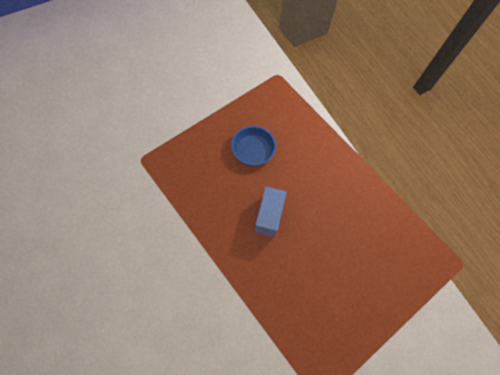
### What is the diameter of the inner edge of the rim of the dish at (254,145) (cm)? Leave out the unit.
8.6

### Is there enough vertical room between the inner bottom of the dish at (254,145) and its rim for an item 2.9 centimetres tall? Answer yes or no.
No.

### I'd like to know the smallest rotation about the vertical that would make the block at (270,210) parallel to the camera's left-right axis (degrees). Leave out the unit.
76

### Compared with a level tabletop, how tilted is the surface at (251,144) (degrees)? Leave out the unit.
0

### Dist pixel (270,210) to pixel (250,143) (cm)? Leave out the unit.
17.9

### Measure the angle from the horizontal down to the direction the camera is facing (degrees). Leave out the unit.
67

